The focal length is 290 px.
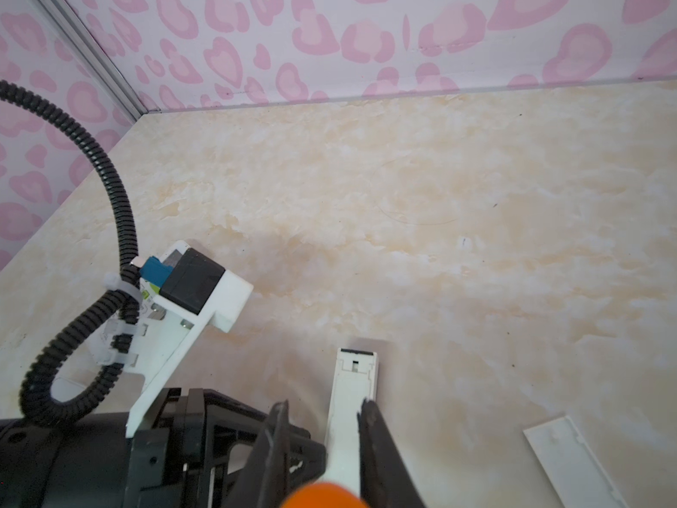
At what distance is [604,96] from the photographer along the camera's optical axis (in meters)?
0.321

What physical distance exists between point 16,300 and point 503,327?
0.590 m

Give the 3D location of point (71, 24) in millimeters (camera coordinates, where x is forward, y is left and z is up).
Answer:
(497, 486, 391)

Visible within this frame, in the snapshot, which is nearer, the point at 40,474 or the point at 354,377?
the point at 40,474

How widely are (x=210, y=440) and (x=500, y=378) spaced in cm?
18.8

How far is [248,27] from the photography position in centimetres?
42.9

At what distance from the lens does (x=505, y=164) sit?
0.305 metres

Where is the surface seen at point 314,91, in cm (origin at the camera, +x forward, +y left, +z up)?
(47.8, 4.1, 25.2)

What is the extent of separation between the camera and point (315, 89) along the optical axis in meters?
0.476

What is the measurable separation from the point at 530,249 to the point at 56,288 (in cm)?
55.3

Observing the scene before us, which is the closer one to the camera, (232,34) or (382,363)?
(382,363)

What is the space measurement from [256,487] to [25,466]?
131 millimetres

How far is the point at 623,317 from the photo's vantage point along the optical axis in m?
0.212

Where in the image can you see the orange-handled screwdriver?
(322, 498)

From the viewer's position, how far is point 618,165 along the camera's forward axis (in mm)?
275

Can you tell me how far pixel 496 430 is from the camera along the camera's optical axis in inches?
7.60

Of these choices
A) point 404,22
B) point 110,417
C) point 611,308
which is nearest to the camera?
point 110,417

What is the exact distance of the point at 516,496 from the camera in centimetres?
17.5
